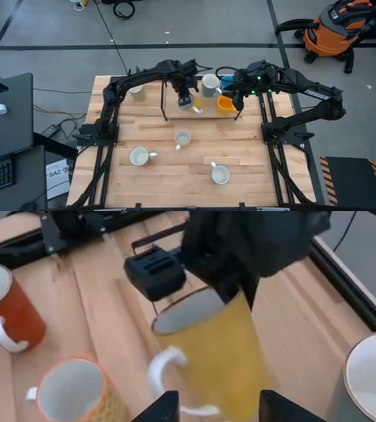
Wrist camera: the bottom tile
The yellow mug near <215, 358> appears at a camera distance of 0.29 m.
